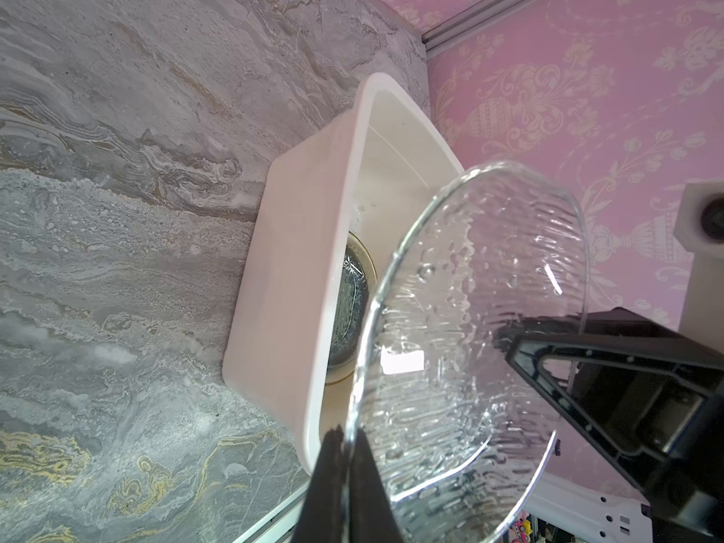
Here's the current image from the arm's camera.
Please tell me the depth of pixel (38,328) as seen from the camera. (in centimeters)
23.3 centimeters

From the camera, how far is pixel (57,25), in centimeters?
24.4 centimeters

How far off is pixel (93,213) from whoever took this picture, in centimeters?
26.0 centimeters

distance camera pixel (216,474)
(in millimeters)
336 millimeters

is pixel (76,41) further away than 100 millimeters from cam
yep

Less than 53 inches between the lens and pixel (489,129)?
yep

